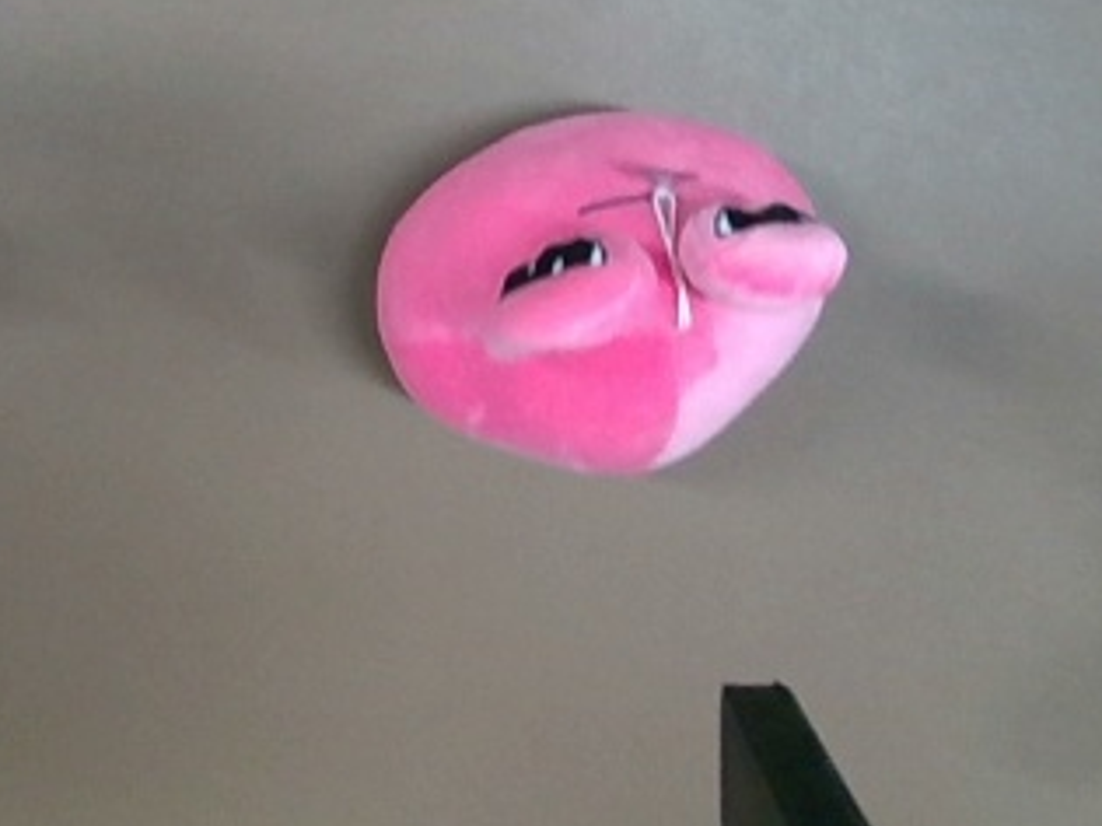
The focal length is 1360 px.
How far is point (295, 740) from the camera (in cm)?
69.2
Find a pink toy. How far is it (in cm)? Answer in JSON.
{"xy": [610, 278], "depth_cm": 45.8}
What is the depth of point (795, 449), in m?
0.661
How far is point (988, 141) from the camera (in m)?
0.636
